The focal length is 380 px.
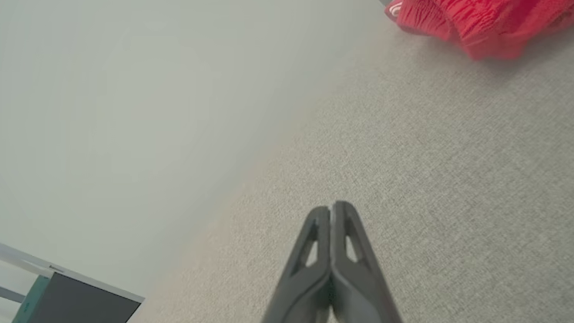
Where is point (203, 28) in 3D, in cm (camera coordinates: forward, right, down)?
(70.6, -15.1, -24.3)

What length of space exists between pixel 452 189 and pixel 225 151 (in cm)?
66.1

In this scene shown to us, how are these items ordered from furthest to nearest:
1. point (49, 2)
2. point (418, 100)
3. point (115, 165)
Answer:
1. point (115, 165)
2. point (49, 2)
3. point (418, 100)

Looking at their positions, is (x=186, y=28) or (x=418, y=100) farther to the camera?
(x=186, y=28)

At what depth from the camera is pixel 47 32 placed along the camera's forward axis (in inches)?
27.08

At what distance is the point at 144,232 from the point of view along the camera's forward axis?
91.1 centimetres

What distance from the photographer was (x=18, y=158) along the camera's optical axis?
0.790 metres

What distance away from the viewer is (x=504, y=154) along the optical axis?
18.8 centimetres

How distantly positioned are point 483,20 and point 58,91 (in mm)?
758

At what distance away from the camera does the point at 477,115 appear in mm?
215

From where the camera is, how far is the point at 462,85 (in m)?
0.237

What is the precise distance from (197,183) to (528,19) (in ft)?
2.478

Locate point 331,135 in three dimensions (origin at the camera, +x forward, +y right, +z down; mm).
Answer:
(356, 43, -24)

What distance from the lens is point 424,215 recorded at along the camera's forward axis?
0.691ft

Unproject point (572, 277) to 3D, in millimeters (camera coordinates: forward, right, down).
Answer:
(139, 113, 46)

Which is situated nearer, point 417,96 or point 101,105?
point 417,96

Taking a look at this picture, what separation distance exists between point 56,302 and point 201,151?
2.960 feet

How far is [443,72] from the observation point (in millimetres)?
261

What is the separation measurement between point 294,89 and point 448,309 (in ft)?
2.085

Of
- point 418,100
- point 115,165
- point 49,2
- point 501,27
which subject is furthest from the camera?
point 115,165

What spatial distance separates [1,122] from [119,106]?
0.694 feet

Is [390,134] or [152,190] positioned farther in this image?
[152,190]

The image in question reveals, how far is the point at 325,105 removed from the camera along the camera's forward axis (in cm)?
41.6
